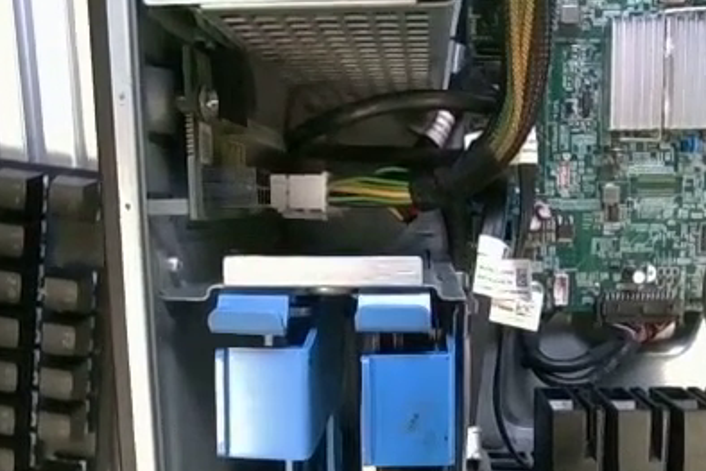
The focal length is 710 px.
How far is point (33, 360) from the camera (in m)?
0.302
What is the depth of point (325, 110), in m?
0.234
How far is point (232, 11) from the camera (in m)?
0.145
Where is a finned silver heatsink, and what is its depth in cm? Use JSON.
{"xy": [667, 58], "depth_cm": 27.1}
